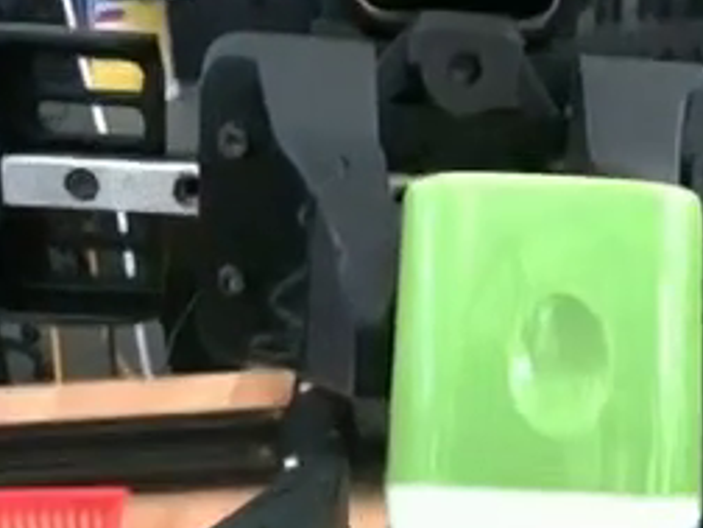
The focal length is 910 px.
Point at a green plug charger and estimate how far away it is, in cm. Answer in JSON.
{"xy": [548, 392], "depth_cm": 9.8}
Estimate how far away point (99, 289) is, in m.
0.190
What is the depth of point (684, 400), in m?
0.097
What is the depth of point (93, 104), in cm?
17.3
